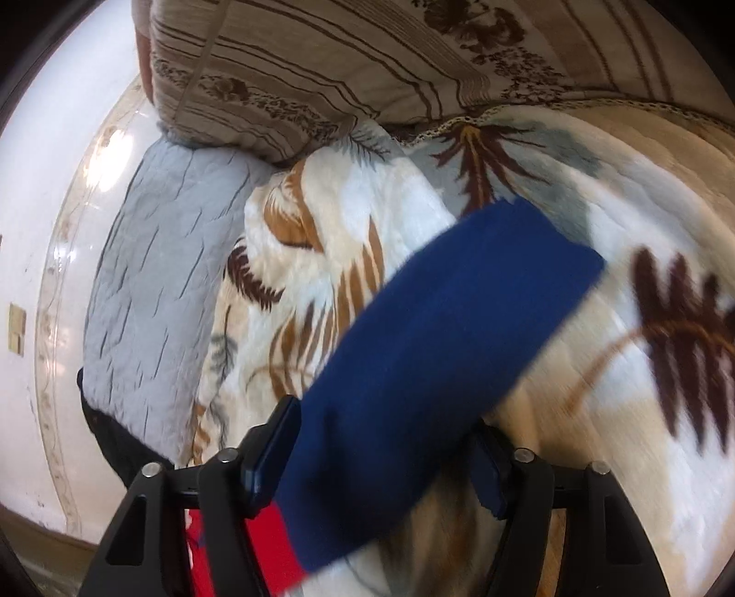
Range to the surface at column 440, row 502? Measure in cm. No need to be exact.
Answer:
The surface at column 440, row 502 sits about 10 centimeters away.
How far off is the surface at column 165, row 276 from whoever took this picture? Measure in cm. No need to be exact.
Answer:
About 35 centimeters from the camera.
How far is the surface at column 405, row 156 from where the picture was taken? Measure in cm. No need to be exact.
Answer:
Close to 17 centimeters.
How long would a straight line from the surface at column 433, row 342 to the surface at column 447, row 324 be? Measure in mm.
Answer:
roughly 9 millimeters
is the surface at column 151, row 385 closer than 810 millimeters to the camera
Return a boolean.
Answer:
true
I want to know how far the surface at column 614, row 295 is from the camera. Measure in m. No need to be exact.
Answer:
About 0.08 meters.
